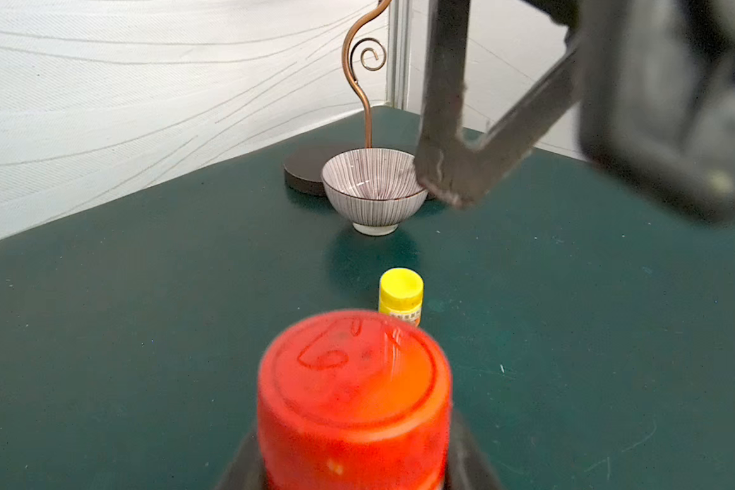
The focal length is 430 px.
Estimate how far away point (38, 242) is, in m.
0.420
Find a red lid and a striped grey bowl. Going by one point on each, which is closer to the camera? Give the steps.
Red lid: at (354, 374), depth ~ 7.4 cm
Striped grey bowl: at (358, 171), depth ~ 46.6 cm
Compare the depths: 7.4 < 46.6
Closer: red lid
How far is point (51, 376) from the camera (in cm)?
28.8
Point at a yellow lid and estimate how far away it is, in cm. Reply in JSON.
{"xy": [400, 287], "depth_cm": 31.2}
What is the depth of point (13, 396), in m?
0.275
